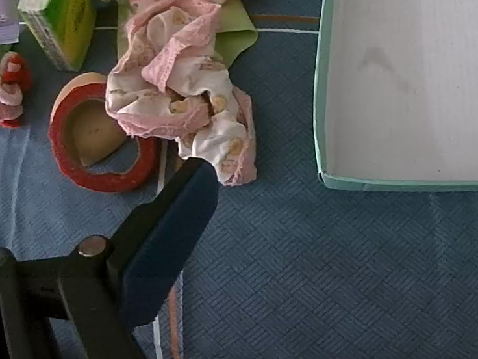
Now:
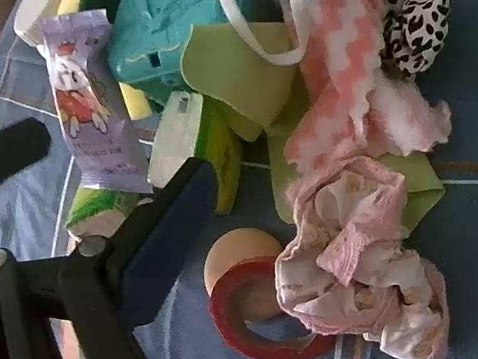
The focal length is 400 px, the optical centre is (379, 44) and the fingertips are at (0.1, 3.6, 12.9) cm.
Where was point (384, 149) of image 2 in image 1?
out of view
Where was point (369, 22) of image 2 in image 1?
out of view
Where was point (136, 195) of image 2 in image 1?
[3, 48]
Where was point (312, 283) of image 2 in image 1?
[134, 90]
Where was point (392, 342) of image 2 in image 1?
[202, 151]
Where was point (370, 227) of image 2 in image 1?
[187, 39]
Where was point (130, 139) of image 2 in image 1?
out of view
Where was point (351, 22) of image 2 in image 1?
out of view
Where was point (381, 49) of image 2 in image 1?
out of view
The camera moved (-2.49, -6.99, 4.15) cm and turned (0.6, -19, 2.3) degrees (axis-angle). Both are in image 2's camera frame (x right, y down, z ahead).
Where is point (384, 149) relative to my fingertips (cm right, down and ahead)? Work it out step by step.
Same point in image 1: out of view, so can't triangulate
Depth ≈ 18.0 cm
Right of the camera = (x - centre x) * depth / focal length = (384 - 379) * 18.0 / 400 = 0.2 cm
Down from the camera = (y - centre y) * depth / focal length = (149 - 44) * 18.0 / 400 = 4.7 cm
Offset = (right, down, depth) - fingertips = (0.2, 4.7, 18.0) - (0.1, 3.6, 12.9) = (0.1, 1.1, 5.1) cm
Between the fingers? no
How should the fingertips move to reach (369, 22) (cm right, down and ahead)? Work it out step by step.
Same point in image 1: out of view, so can't triangulate
Depth ≈ 18.1 cm
Right of the camera = (x - centre x) * depth / focal length = (369 - 379) * 18.1 / 400 = -0.5 cm
Down from the camera = (y - centre y) * depth / focal length = (22 - 44) * 18.1 / 400 = -1.0 cm
Offset = (right, down, depth) - fingertips = (-0.5, -1.0, 18.1) - (0.1, 3.6, 12.9) = (-0.6, -4.6, 5.2) cm
Between the fingers? no
